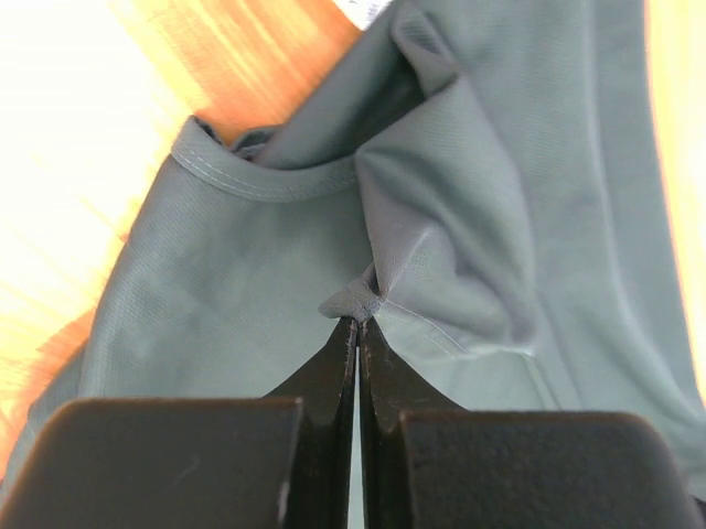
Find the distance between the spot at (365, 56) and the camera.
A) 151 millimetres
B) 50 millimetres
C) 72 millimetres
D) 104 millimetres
A) 151 millimetres

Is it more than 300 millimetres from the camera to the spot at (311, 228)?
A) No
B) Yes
A) No

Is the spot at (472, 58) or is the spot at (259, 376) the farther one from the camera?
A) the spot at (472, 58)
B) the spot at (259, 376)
B) the spot at (259, 376)

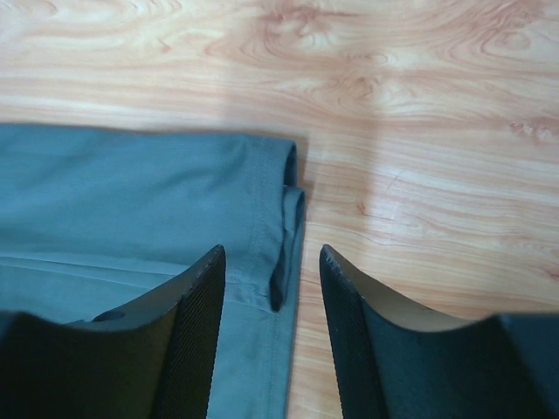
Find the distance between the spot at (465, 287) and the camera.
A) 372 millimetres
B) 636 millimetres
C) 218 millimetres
C) 218 millimetres

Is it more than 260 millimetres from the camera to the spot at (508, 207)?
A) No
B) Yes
A) No

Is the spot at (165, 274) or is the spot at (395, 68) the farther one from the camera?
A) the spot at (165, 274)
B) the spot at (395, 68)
A) the spot at (165, 274)

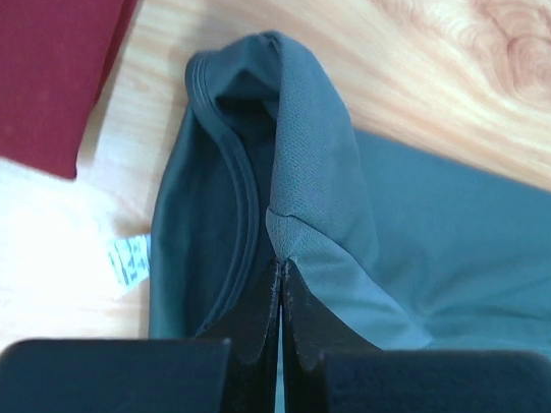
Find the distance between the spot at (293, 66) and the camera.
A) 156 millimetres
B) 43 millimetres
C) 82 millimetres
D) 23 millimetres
A) 156 millimetres

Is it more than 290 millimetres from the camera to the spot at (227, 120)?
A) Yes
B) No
B) No

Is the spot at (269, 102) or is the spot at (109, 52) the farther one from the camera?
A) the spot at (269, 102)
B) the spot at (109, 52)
A) the spot at (269, 102)

